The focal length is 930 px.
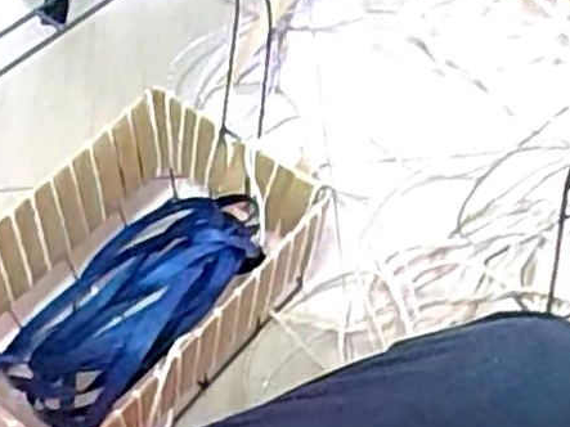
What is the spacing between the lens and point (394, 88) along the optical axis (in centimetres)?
115.2

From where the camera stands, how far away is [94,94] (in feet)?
4.136

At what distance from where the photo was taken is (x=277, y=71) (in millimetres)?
1135

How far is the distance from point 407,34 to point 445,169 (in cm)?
22.7

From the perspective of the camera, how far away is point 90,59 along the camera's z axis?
1.261 metres

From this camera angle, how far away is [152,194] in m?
1.016

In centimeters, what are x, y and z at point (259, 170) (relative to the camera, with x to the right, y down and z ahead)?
(-2.5, -4.1, 89.7)

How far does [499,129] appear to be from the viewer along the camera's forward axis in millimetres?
1107

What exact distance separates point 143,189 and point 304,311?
0.219 m

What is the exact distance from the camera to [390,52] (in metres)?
1.165

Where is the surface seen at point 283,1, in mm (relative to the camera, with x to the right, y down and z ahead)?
(-2, -262, 1159)

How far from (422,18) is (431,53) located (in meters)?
0.070

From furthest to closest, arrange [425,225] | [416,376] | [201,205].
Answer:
[425,225] > [201,205] > [416,376]

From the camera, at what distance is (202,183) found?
1.007 metres

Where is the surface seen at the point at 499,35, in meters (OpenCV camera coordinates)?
(0.260, -0.216, 1.149)

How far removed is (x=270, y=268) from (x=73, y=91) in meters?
0.559

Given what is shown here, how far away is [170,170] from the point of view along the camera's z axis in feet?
3.276

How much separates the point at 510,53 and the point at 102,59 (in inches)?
21.01

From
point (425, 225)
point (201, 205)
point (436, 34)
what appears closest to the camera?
point (201, 205)

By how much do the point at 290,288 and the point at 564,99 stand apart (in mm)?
417

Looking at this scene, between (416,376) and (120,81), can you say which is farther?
(120,81)

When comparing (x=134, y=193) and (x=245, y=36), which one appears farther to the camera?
(x=245, y=36)

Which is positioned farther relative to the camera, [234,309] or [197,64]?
[197,64]
